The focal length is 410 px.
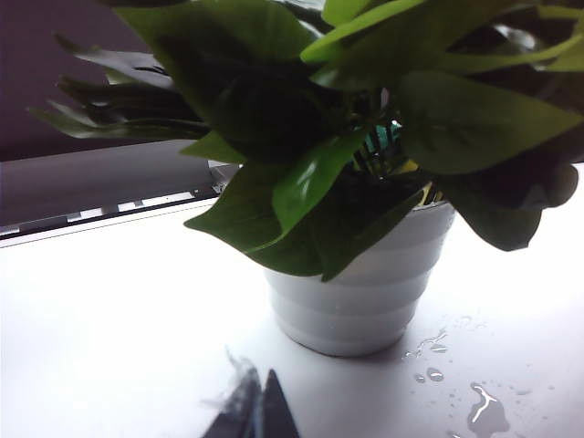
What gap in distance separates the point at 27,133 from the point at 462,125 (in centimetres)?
55.7

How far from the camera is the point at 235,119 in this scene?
0.153 meters

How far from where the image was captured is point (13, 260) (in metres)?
0.417

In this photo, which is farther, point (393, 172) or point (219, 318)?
point (219, 318)

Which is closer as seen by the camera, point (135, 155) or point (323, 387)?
point (323, 387)

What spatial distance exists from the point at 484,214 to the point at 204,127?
0.124 metres

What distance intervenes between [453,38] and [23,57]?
53.4 centimetres

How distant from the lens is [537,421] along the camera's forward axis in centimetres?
26.6

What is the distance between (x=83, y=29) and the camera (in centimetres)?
49.2

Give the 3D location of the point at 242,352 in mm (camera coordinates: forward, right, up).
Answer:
(313, -43, -100)

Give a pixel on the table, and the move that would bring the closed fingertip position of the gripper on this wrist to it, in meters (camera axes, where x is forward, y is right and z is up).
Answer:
(119, 320), offset (0.248, -0.140, -0.045)

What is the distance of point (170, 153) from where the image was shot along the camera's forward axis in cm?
57.2

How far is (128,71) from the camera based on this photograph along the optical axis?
0.175m

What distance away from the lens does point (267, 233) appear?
6.66 inches

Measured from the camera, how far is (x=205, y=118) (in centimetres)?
15.3

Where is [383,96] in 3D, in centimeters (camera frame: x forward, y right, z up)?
(16.2, 3.3, 4.8)

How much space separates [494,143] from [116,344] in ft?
0.998

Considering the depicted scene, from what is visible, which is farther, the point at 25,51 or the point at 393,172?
the point at 25,51
